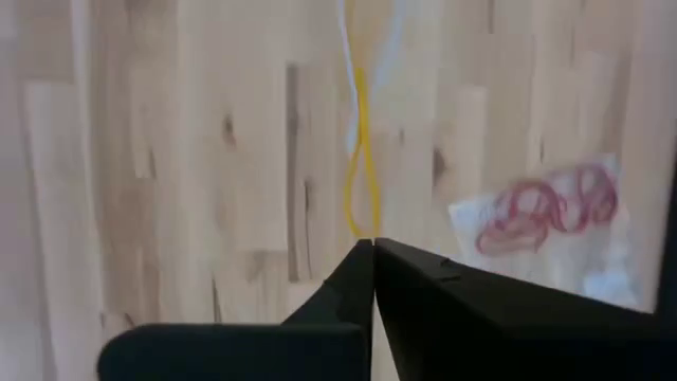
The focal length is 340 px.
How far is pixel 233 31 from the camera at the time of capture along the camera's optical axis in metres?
0.290

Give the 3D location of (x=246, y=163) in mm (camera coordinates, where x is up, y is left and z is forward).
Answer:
(26, 83, 306)

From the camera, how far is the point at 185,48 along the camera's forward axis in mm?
291

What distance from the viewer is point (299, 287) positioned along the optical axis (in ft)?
1.057

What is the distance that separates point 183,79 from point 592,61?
36.0cm

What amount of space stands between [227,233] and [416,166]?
0.182 meters

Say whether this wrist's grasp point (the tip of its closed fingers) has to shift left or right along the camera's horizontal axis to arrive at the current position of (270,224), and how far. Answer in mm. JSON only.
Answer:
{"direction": "left", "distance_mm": 74}

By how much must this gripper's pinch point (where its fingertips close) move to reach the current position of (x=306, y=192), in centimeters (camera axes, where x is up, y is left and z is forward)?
(1.9, 4.1, 20.1)

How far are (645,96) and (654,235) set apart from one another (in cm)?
13.1

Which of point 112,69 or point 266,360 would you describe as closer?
point 266,360

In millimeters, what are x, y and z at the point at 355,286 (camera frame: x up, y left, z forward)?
(-20, -3, 73)

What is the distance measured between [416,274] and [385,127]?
24.3 centimetres

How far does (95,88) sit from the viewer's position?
0.293 meters

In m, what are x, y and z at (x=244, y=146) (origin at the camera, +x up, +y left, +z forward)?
(0.041, 0.084, 0.304)

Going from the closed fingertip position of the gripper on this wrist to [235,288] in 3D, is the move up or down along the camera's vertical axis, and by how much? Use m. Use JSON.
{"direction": "down", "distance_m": 0.071}

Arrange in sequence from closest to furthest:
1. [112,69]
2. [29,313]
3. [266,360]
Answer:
[266,360], [112,69], [29,313]

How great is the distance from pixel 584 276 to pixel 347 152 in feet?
0.849

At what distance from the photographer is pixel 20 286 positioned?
31.3 centimetres

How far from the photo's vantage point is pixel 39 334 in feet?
1.048

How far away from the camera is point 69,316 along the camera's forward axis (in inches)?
12.54

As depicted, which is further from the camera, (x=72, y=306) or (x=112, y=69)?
(x=72, y=306)

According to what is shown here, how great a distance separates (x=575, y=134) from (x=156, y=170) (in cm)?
38.1

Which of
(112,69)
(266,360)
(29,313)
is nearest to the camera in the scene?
(266,360)

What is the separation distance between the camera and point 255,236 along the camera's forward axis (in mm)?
315

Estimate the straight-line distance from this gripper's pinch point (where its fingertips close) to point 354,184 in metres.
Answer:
0.203

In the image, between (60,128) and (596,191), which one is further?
(596,191)

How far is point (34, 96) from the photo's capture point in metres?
0.292
